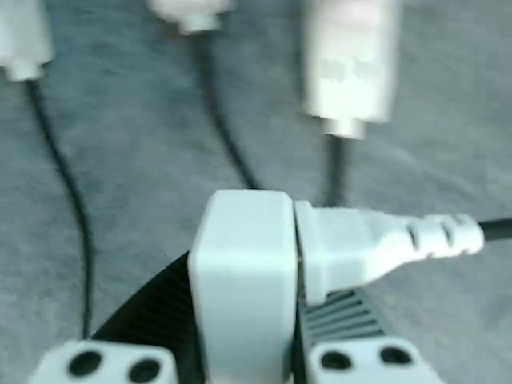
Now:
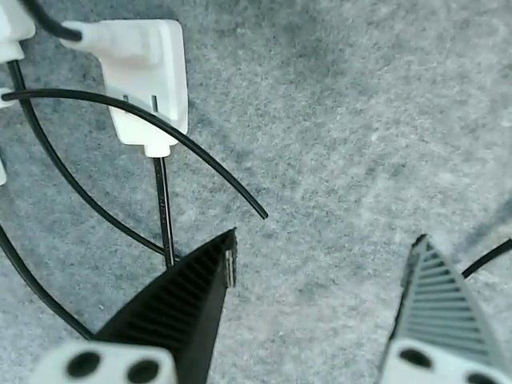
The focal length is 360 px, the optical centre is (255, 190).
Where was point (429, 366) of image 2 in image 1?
on the gripper
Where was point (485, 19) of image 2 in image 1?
out of view
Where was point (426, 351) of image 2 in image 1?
on the gripper
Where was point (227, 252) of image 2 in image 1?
on the gripper
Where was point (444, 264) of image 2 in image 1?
on the gripper
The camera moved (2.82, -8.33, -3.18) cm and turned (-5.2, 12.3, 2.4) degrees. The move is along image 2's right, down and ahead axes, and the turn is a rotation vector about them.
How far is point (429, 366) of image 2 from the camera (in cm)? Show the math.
Match in image 1: it moves with the camera, so can't triangulate
Depth: about 7.1 cm
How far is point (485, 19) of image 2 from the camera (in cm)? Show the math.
Match in image 1: out of view, so can't triangulate
Depth: about 17.2 cm
